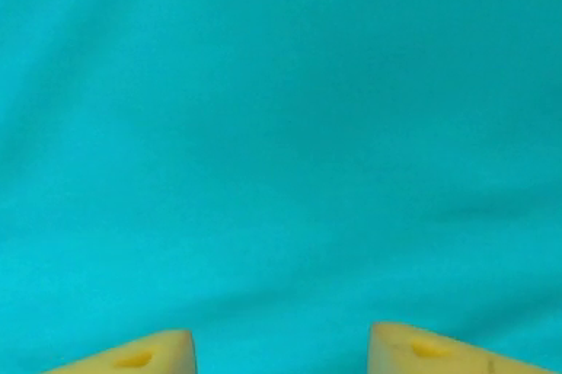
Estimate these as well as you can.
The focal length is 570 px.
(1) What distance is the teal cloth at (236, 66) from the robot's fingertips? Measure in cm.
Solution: 11.2
